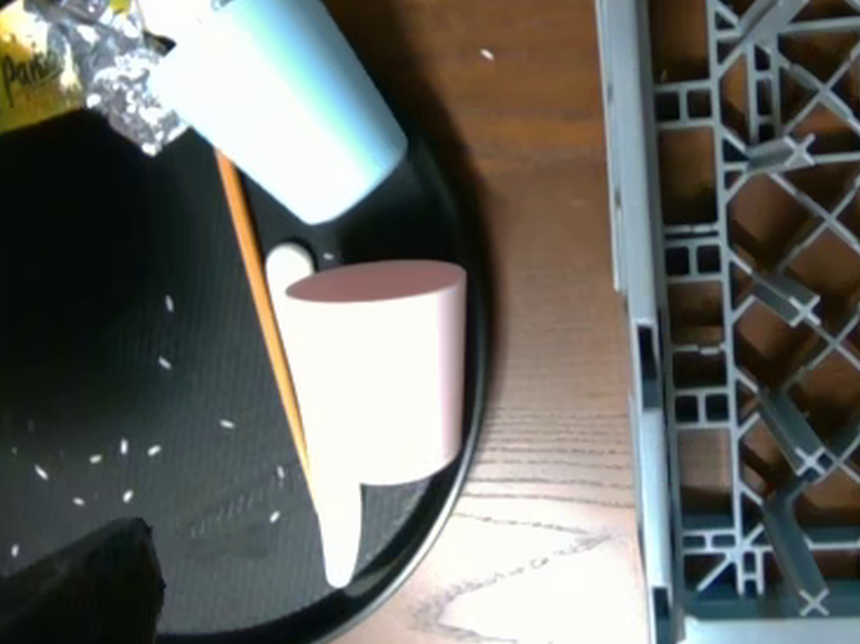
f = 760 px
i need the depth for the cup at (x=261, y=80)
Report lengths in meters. About 0.285 meters
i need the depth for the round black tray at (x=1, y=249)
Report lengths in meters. About 0.382 meters
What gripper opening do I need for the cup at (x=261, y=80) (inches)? About 3.4 inches
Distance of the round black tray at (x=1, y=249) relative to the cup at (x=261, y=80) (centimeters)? About 20.2 centimeters
